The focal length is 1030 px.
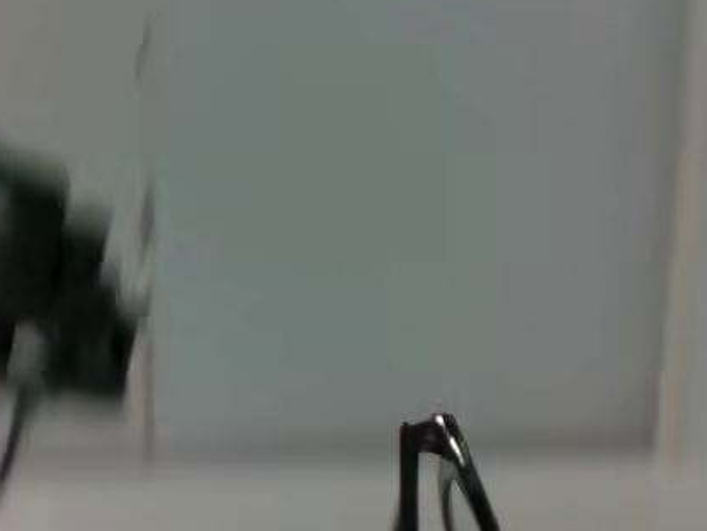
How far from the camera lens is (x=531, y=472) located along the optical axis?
0.740m

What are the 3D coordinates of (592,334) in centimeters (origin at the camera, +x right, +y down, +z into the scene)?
(17.9, 5.2, 79.1)

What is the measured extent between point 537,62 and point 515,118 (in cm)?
4.3

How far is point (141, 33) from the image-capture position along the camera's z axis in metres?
0.694

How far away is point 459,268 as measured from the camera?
2.513 ft

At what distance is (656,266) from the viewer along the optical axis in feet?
2.561

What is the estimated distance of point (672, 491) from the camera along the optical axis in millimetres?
724

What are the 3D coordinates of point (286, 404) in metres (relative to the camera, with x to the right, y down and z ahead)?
(-0.050, 0.103, 0.766)

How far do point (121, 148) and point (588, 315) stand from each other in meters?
0.367

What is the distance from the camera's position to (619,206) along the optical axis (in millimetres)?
777

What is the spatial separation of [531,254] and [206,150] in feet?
0.825

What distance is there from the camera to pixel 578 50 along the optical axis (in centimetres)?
75.3

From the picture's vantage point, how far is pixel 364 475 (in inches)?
28.31

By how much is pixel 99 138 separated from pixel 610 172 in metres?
0.372

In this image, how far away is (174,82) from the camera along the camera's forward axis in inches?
27.75

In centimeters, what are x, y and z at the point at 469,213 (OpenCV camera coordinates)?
(8.5, -3.8, 76.0)

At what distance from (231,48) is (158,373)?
0.239 meters

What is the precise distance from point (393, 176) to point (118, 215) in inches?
7.85
